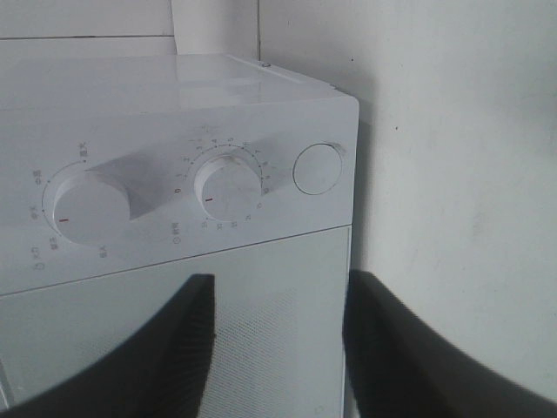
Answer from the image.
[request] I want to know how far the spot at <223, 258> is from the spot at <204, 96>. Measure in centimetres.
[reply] Around 10.3 cm
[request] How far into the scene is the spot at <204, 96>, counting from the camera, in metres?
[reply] Around 0.272 m
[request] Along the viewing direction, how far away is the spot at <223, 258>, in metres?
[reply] Around 0.281 m
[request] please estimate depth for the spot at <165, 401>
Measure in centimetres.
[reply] Around 7.3 cm
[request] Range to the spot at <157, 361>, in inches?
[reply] Around 2.9 in
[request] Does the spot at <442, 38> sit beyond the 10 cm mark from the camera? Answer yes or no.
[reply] Yes
